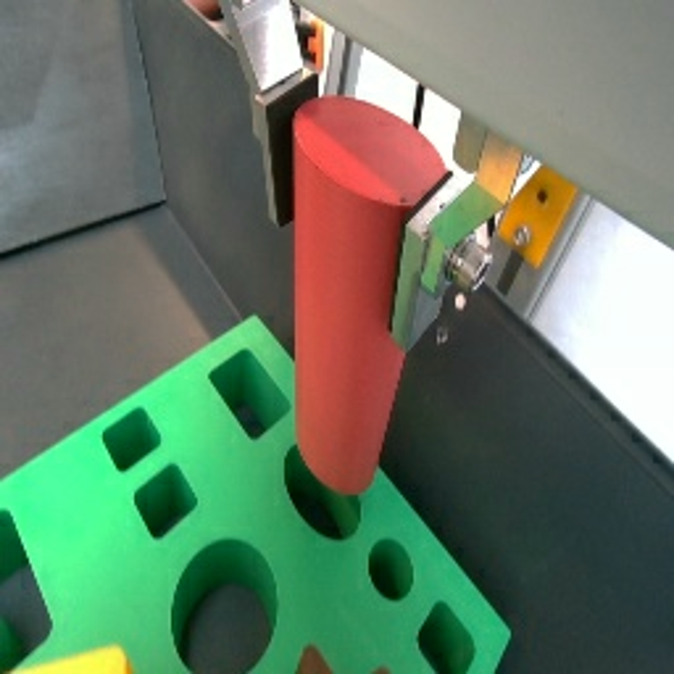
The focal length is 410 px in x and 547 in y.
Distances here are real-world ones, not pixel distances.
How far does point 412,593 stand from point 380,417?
87mm

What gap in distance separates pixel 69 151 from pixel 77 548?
31.4cm

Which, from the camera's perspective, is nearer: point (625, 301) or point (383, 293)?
point (383, 293)

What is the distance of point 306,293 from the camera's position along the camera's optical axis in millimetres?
160

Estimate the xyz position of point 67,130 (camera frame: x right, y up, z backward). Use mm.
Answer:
(-256, 152, -397)

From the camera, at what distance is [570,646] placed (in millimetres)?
221

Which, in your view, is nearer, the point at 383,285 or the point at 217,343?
the point at 383,285

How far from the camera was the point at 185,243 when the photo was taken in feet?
1.39

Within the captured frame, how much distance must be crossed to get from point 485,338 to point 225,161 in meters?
0.26

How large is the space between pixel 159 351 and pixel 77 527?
0.487ft

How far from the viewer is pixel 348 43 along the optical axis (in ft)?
1.12

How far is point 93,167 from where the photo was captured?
1.340 feet

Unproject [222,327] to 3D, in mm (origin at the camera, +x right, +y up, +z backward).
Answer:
(-97, 6, -373)

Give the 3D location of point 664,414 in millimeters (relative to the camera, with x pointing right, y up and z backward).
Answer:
(217, -38, -264)

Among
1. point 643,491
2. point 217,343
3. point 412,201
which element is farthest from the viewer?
point 217,343

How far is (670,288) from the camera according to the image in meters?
0.25

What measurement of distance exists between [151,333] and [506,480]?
29.0cm

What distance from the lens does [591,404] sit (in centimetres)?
20.0

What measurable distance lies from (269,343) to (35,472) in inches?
6.03

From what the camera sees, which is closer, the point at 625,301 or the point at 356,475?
the point at 356,475

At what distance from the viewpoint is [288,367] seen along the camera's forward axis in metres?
0.30

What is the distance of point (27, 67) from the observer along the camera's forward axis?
0.38 metres

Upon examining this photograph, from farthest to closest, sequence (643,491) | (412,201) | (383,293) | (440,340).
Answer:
(440,340), (643,491), (383,293), (412,201)
